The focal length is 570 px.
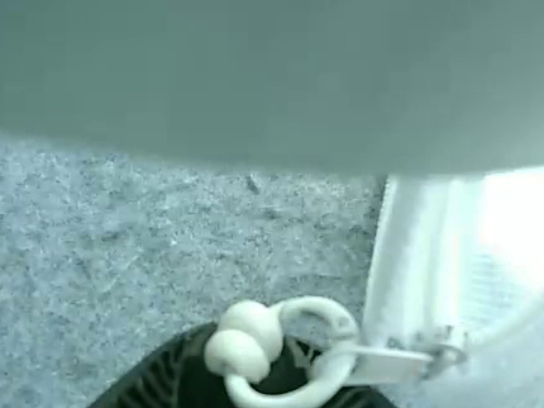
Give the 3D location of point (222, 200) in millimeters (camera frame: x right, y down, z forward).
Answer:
(-18, -1, 204)

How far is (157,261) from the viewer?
19.2cm

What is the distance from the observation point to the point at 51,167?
203 mm

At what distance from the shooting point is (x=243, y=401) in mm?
103

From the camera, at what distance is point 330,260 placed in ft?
0.648

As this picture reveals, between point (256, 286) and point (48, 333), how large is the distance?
0.067 m

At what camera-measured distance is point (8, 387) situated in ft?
0.560

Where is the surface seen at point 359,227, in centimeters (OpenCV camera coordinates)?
(3.2, 0.8, 20.4)

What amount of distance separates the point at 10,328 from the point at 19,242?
0.029 metres

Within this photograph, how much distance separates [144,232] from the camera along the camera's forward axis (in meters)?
0.196

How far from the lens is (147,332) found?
7.13 inches

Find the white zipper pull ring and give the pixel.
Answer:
(294, 374)

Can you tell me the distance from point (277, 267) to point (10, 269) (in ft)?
0.284

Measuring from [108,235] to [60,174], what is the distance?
2.9 cm

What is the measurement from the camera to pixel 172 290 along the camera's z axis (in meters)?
0.188
